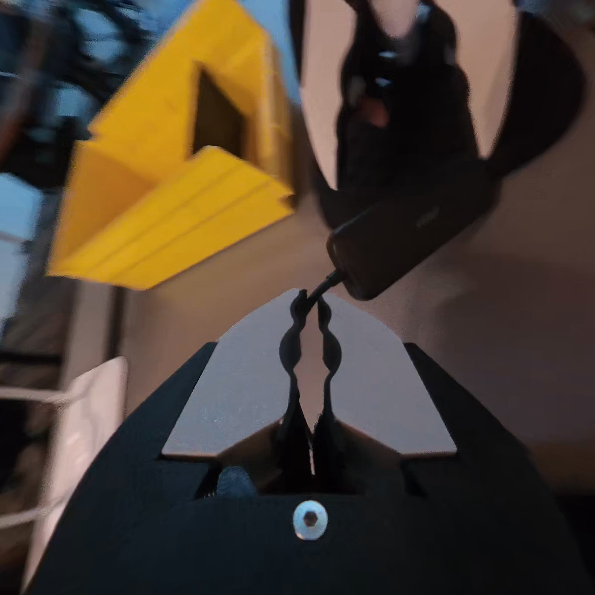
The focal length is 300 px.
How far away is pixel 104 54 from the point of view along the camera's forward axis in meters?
3.60

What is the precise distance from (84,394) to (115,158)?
0.35 metres

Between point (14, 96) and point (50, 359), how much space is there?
1.51 meters

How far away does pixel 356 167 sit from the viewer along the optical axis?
24.7cm

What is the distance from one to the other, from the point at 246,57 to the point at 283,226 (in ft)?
0.66

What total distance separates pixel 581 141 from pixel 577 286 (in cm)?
9.1

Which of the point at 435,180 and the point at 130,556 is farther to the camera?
the point at 435,180

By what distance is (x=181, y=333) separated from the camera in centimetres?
36.1

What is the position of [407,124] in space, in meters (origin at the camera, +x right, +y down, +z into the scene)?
(0.084, -0.129, 0.229)

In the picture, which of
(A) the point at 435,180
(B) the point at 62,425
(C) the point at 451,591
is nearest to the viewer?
(C) the point at 451,591

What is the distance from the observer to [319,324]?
12.4 centimetres

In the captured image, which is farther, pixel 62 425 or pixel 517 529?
pixel 62 425

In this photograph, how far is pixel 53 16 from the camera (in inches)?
89.37

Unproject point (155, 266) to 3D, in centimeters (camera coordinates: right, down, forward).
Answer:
(-17.0, -3.6, 37.4)

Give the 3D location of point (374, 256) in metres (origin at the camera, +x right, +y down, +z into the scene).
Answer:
(0.039, -0.020, 0.150)

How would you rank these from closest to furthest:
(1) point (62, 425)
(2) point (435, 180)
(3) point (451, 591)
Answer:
(3) point (451, 591)
(2) point (435, 180)
(1) point (62, 425)

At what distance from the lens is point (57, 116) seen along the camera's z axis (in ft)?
13.26

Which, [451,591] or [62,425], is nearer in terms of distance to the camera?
[451,591]

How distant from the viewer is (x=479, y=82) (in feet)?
0.45

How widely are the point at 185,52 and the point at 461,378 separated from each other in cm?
42.1

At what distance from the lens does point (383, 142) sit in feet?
0.78

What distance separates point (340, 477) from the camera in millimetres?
191

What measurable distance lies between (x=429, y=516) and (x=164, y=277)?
41.4 centimetres
